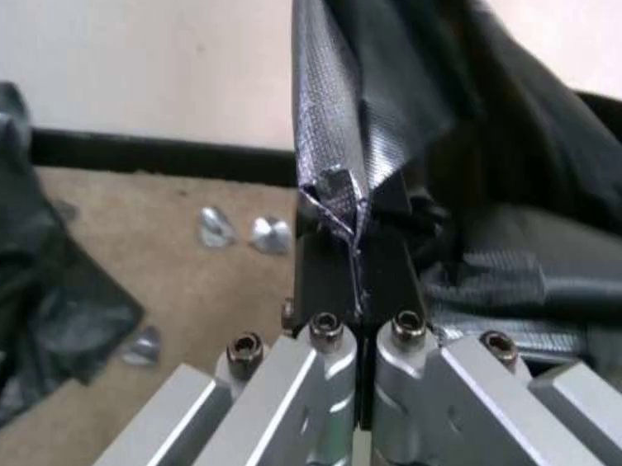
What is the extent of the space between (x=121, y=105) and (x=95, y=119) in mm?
47

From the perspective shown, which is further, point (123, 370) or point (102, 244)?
point (102, 244)

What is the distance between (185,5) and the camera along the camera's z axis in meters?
0.499

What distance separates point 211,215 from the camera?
58.1 cm

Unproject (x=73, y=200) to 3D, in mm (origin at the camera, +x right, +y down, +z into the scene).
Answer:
(-341, -35, 572)

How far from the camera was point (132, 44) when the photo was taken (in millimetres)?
523

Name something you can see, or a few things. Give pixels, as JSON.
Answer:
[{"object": "trash bag", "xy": [338, 188]}]

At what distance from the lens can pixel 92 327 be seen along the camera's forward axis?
1.472ft

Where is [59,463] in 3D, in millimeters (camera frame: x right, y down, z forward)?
(-242, 167, 389)

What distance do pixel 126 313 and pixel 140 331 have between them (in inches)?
0.87

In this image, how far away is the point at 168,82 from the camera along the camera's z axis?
0.553 m

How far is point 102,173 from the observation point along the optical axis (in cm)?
60.9

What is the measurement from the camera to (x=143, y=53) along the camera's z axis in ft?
1.741

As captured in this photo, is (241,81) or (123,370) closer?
(123,370)

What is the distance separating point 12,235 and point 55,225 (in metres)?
0.047

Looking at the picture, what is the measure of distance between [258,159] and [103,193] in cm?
23.1

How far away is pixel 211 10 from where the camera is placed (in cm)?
50.2
